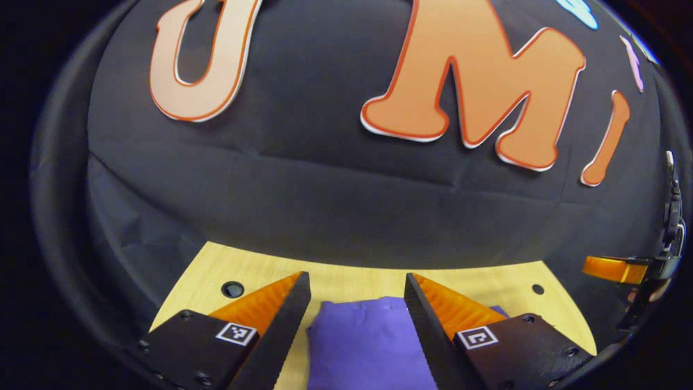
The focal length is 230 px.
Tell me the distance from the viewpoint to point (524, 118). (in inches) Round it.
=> 10 in
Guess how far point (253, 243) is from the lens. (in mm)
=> 511 mm
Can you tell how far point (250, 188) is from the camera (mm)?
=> 389 mm
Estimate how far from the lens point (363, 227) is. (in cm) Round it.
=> 44 cm
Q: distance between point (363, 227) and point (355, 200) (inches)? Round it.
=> 3 in
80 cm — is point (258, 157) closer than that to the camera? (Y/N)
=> Y
